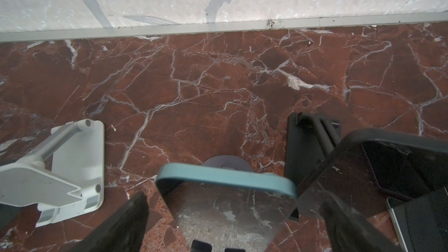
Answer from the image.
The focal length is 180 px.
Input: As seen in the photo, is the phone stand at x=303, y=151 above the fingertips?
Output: yes
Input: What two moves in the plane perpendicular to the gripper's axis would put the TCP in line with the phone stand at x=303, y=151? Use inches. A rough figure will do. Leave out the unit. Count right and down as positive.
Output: [+4, +3]
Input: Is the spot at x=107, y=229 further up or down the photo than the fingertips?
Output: down
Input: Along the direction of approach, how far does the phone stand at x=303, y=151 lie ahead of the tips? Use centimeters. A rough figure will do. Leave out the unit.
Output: 12
